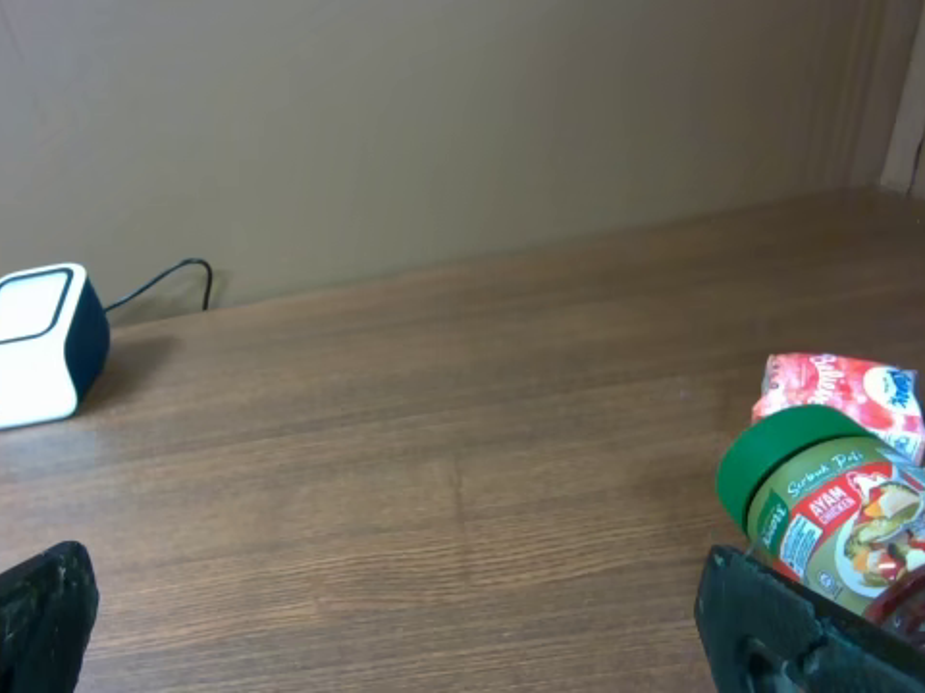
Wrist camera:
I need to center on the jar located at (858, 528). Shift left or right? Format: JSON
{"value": "right"}
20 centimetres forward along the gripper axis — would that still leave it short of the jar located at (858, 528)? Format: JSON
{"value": false}
